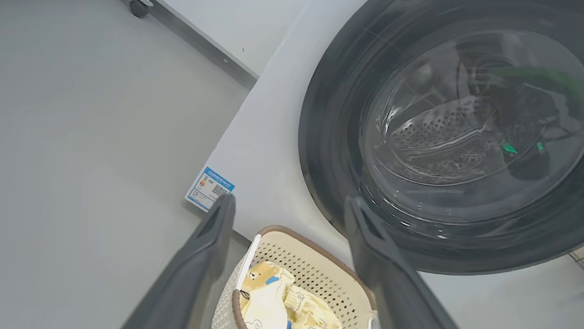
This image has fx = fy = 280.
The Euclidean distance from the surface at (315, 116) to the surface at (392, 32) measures 6 in.
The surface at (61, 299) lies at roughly 16 in from the camera.
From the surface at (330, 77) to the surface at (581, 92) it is 13 in.
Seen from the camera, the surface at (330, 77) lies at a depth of 15 in.
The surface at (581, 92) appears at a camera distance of 14 in.
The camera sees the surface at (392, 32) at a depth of 14 in.
